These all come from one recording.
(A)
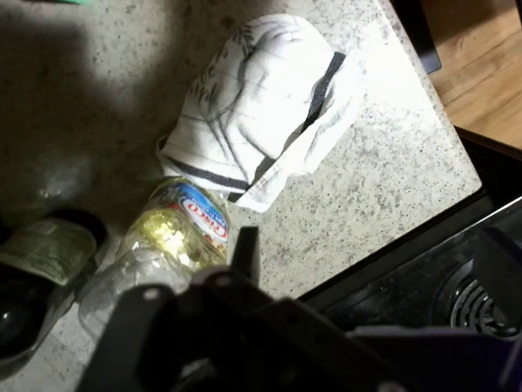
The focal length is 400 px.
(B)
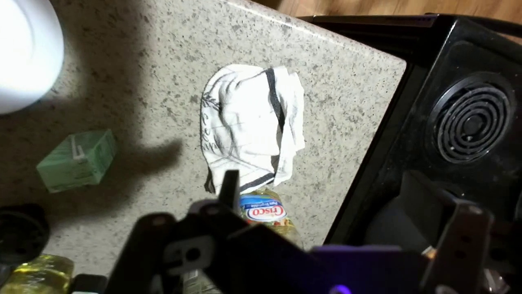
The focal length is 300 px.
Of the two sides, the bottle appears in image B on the left.
